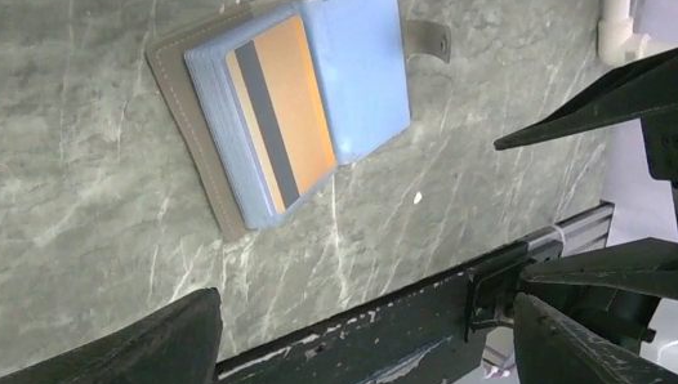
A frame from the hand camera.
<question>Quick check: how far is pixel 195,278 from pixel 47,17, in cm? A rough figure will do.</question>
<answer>~14 centimetres</answer>
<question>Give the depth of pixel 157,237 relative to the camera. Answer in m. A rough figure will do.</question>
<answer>~0.27 metres</answer>
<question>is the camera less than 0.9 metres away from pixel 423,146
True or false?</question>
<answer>true</answer>
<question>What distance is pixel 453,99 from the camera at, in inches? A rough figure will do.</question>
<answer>~17 inches</answer>
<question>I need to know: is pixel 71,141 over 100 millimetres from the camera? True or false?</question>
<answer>true</answer>
